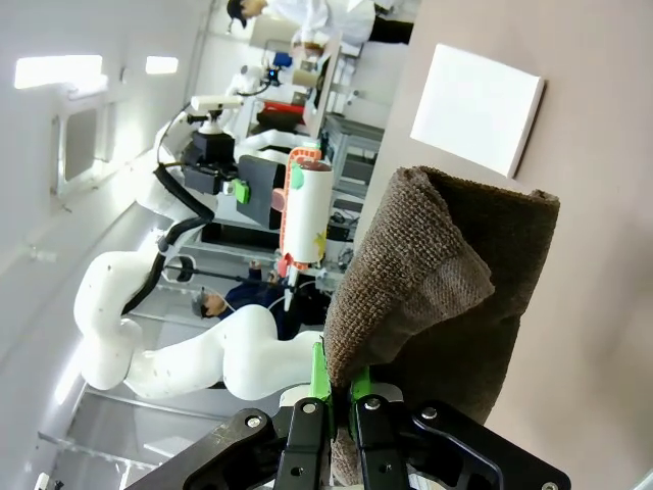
How far would I have to move to get from the surface at [432, 316] to the surface at [594, 378] in a straight line? (Unit: centimeters) Just the number. -> 18.5
Please compare the surface at [419, 233] and the surface at [47, 174] and say which is nearer to the camera. -> surface at [419, 233]
What's the range from the camera to the surface at [475, 441]? (Unit: centimeters) Just the number. -> 8.0
How far does the surface at [432, 316] lie from the point of view of this shot? (Unit: centimeters) Just the number. -> 11.6
Estimate depth: the surface at [96, 211]. (Unit: centimeters) Just the number. -> 276.3
Tell me the distance from the viewpoint to the surface at [594, 378]. (Unit: centimeters) Just the number. -> 20.0
